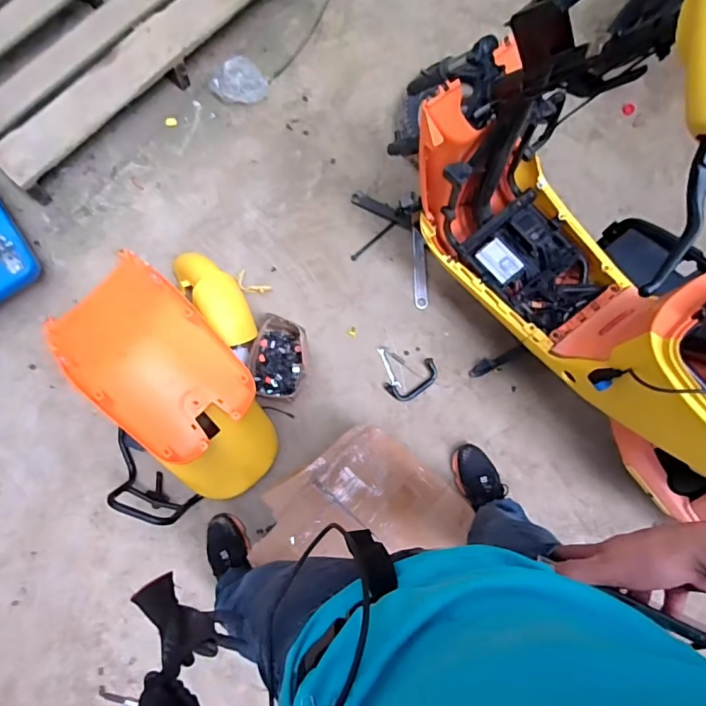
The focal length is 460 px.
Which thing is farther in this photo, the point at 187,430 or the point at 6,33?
the point at 6,33

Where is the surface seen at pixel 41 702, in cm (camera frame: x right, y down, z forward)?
(-78.7, 88.4, 103.5)

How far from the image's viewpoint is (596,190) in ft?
4.879

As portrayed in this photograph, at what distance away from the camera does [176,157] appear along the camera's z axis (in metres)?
1.393

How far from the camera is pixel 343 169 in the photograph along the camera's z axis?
143.0cm

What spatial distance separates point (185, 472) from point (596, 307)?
106.5cm

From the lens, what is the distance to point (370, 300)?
1352 millimetres

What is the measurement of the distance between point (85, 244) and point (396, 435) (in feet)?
3.409

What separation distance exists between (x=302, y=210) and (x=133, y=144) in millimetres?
542

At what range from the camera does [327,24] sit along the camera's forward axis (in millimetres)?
1545

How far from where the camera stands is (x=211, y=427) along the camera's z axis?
3.593 feet

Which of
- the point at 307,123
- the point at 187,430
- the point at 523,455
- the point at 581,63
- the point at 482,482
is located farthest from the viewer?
the point at 307,123

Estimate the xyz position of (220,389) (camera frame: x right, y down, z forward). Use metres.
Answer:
(-0.301, 0.086, 1.020)

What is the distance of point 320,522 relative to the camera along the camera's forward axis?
3.401 ft

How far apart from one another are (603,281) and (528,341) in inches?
9.04

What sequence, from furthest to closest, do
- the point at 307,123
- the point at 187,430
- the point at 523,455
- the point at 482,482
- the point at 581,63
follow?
the point at 307,123
the point at 523,455
the point at 482,482
the point at 187,430
the point at 581,63

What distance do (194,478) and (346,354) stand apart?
0.522 metres

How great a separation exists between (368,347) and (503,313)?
359mm

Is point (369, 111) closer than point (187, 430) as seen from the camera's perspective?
No

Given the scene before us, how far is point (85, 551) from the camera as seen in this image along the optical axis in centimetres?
113.6

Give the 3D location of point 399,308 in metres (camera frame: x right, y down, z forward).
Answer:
(0.128, -0.118, 1.358)

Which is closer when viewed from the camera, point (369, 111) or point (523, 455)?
point (523, 455)

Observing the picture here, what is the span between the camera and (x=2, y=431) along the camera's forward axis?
45.31 inches
